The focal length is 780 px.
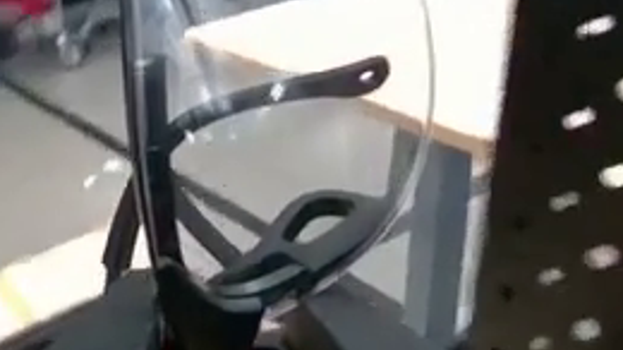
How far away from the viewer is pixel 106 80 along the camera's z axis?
3.18 meters

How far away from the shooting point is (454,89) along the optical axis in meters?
1.08

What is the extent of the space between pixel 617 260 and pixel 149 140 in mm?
174

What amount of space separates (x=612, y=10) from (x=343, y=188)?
0.413ft

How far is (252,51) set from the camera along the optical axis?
0.11 m

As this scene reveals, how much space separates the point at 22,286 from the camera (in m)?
0.64

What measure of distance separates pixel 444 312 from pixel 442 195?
0.853 feet

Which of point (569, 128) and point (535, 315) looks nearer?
point (569, 128)

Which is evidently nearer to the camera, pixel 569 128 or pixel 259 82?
pixel 259 82

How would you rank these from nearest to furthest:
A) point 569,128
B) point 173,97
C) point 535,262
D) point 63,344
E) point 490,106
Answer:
point 63,344 → point 173,97 → point 569,128 → point 535,262 → point 490,106

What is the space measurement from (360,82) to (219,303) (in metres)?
0.04

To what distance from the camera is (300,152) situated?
109 mm

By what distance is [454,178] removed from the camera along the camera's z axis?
142.8 cm

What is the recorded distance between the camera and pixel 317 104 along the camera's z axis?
0.363ft

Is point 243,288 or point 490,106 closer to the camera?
point 243,288

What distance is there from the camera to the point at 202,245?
0.330 ft

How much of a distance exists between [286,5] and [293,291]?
0.04 m

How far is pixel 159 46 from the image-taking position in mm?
97

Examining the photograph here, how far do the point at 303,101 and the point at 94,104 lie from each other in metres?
2.98

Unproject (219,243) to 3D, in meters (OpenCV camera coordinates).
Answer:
(-0.012, 0.009, 0.102)

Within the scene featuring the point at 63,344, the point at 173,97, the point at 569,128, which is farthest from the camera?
the point at 569,128

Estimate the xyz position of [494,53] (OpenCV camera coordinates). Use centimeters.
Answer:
(25.5, -17.6, 118.9)

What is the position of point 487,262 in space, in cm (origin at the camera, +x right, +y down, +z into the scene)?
(5.4, 2.8, 26.2)
